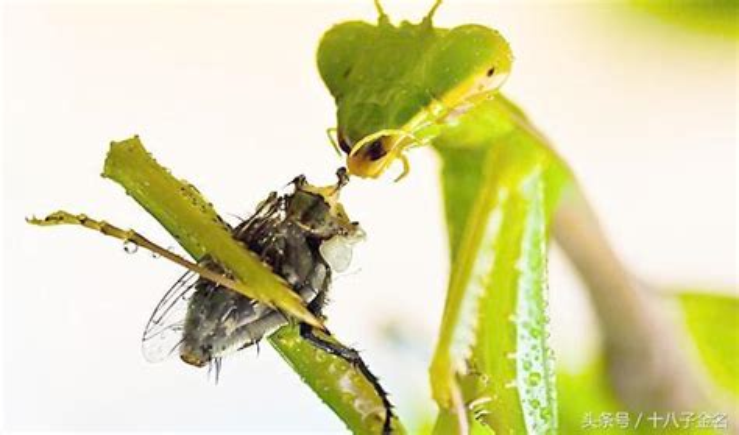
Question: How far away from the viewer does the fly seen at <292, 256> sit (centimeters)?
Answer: 7.4 cm, roughly.

